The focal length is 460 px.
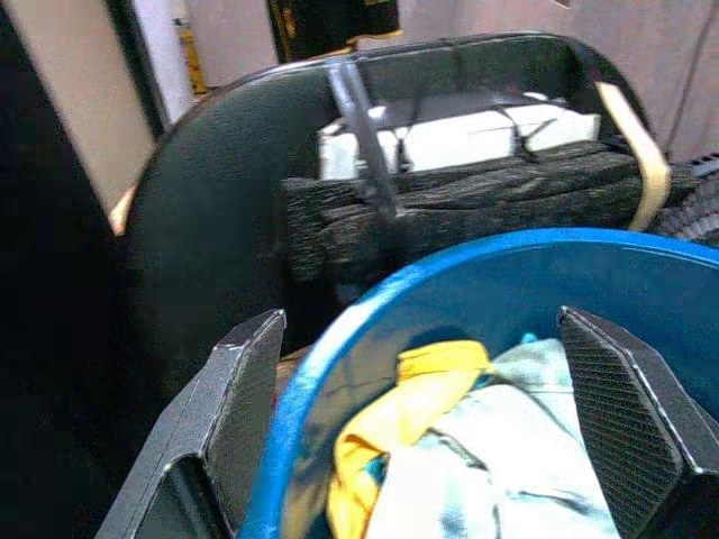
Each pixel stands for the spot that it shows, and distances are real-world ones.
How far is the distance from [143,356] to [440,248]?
0.199m

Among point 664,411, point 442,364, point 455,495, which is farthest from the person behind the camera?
point 442,364

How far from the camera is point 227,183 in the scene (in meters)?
0.277

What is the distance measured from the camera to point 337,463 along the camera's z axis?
0.744 feet

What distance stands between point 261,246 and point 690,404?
25.1 cm

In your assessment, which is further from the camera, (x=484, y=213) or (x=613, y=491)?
(x=484, y=213)

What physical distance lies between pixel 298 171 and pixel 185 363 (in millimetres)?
144

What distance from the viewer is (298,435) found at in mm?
173

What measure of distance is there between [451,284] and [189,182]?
0.545 ft

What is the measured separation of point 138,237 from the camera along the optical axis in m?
0.271

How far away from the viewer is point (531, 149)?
0.280 metres

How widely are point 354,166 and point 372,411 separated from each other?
13.1cm

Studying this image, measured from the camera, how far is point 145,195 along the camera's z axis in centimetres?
27.0

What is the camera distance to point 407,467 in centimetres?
22.2

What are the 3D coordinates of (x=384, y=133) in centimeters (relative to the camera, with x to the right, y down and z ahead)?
(1.2, -7.8, 25.7)

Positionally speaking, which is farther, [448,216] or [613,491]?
[448,216]

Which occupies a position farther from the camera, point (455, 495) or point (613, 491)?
point (455, 495)

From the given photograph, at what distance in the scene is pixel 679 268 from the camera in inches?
9.88

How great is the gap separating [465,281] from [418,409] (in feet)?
0.246

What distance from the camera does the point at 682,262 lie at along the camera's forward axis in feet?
0.815

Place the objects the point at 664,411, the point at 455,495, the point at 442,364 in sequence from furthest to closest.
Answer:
the point at 442,364
the point at 455,495
the point at 664,411

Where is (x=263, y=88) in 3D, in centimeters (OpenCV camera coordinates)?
(-6.1, -11.1, 27.5)

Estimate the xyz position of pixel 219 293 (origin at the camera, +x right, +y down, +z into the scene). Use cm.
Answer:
(-9.2, 1.5, 28.9)
